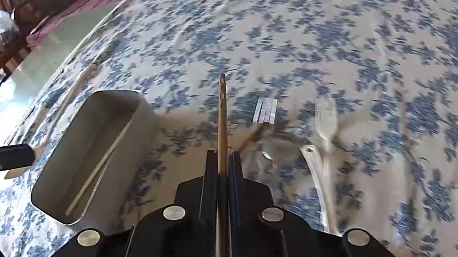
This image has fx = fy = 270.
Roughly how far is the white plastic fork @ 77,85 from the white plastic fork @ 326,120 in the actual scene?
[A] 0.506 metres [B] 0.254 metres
A

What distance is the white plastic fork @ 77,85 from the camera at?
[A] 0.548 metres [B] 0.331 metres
A

